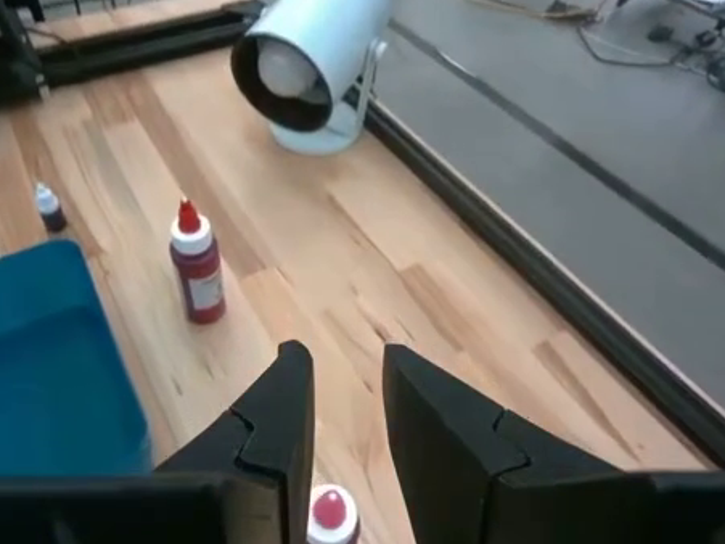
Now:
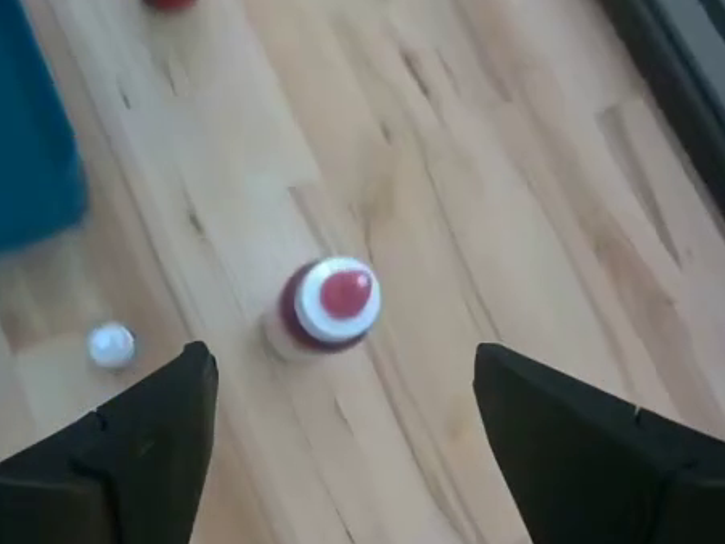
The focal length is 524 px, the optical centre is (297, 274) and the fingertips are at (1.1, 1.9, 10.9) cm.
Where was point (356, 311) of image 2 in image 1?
[338, 520]
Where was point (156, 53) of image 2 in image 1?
[198, 354]
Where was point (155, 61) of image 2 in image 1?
[197, 360]
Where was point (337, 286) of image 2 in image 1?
[324, 504]
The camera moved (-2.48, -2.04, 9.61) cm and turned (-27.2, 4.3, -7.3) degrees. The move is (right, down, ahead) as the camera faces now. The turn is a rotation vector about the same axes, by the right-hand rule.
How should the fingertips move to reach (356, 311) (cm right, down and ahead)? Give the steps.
Match in image 1: (338, 520)
Lens distortion: small
Corrected for the turn = (338, 520) rotated by (27.2, -4.3, 7.3) degrees = (283, 256)
Parallax in x = 283 - 356 = -73 px
Pixels from centre = 283 - 297 = -14 px
Depth = (focal length × move right - pixels from centre × move ahead) / parallax = (524 × (-2.48) - (-14) × 9.61) / (-73) = (-1299.52 - (-134.54)) / (-73) = -1164.98 / (-73) = 16.0 cm
Right of the camera = (x - centre x) × depth / focal length = (356 - 297) × 16.0 / 524 = 1.8 cm
Down from the camera = (y - centre y) × depth / focal length = (311 - 274) × 16.0 / 524 = 1.1 cm
From the fingertips = (right, down, depth) - fingertips = (1.8, 1.1, 16.0) - (1.1, 1.9, 10.9) = (0.7, -0.8, 5.1) cm
Between the fingers? no
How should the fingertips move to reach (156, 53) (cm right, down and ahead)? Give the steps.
Match in image 1: (198, 354)
Lens distortion: small
Corrected for the turn = (198, 354) rotated by (27.2, -4.3, 7.3) degrees = (157, 81)
Parallax in y = 81 - 53 = 28 px
Pixels from centre = 81 - 274 = -193 px
Depth = (focal length × move down - pixels from centre × move ahead) / parallax = (524 × (-2.04) - (-193) × 9.61) / 28 = (-1068.96 - (-1854.73)) / 28 = 785.77 / 28 = 28.1 cm
Right of the camera = (x - centre x) × depth / focal length = (156 - 297) × 28.1 / 524 = -7.6 cm
Down from the camera = (y - centre y) × depth / focal length = (53 - 274) × 28.1 / 524 = -11.9 cm
From the fingertips = (right, down, depth) - fingertips = (-7.6, -11.9, 28.1) - (1.1, 1.9, 10.9) = (-8.7, -13.8, 17.2) cm
Between the fingers? no
